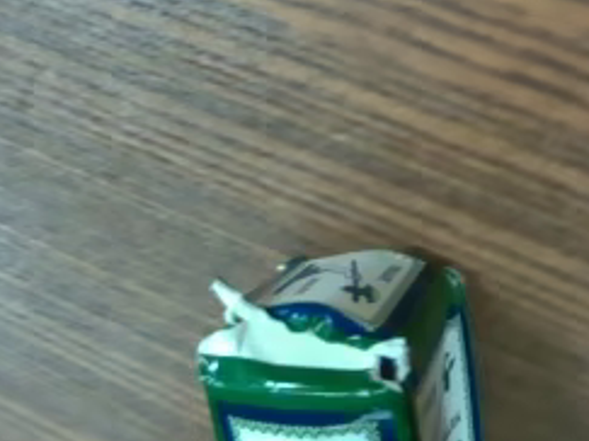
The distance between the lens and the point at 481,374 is 113 millimetres.
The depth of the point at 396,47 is 104 millimetres.
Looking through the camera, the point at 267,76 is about 110 millimetres away.
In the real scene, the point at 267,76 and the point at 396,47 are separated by 18 millimetres, point to point.
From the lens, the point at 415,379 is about 85 millimetres away.
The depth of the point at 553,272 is 106 millimetres.
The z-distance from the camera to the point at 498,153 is 104 millimetres.
